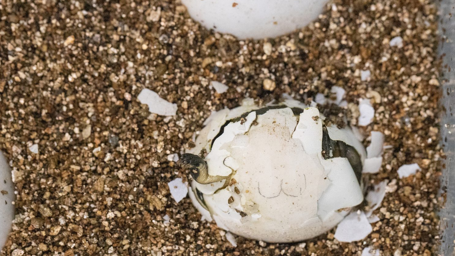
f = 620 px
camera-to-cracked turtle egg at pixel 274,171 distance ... 16 centimetres
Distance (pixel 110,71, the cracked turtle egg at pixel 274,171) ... 7 centimetres
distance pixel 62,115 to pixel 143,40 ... 3 centimetres
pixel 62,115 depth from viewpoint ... 19 centimetres
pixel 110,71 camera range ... 20 centimetres
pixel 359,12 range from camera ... 20 centimetres
